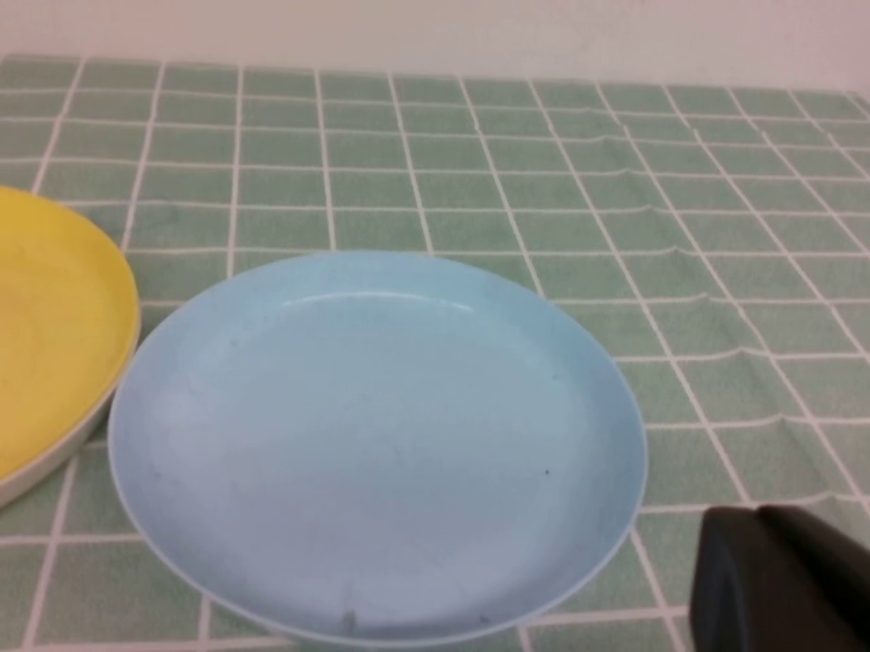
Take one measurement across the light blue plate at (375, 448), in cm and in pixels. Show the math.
Real size ≈ 18.3 cm
Edges: (110, 449), (645, 449)
Apparent size = 645 - 110 = 535 px
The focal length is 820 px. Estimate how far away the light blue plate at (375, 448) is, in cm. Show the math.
Distance = focal length * real size / apparent size = 820 * 18.3 / 535 = 28.0 cm
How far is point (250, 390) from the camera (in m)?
0.313
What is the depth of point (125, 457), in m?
0.269
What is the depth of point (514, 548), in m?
0.277
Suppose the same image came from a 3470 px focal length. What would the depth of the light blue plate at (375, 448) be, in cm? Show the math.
Distance = focal length * real size / apparent size = 3470 * 18.3 / 535 = 118.7 cm
